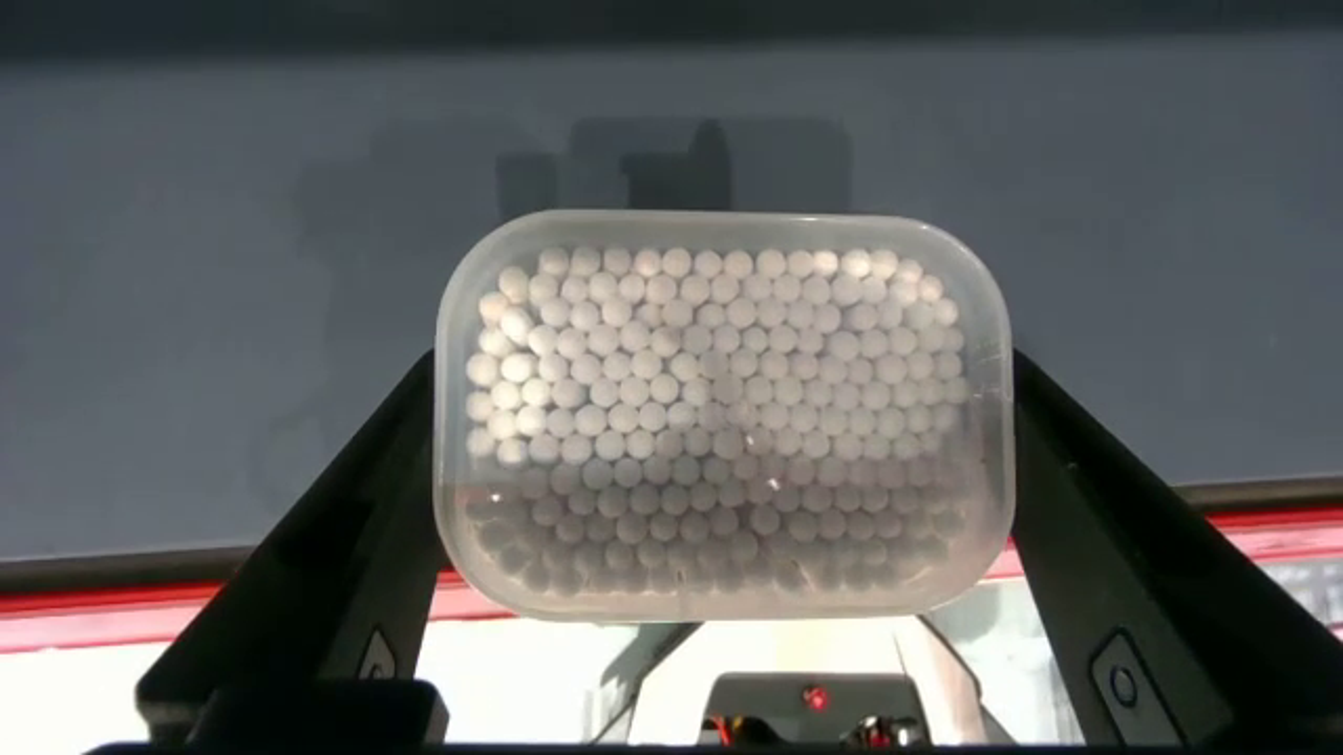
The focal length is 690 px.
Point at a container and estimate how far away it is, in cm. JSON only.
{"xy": [725, 376], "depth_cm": 10.6}
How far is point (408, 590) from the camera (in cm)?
9.6
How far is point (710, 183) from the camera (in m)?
0.192
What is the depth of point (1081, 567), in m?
0.092
